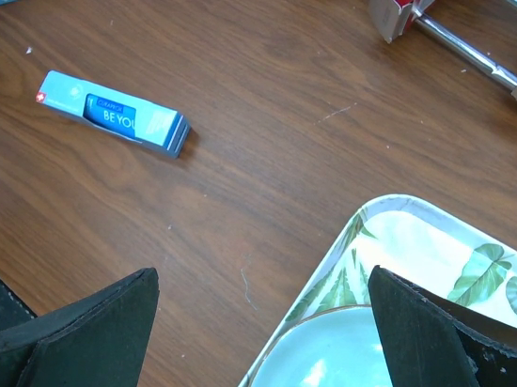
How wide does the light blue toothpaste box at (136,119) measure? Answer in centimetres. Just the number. 4.2
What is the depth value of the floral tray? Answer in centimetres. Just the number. 31.6
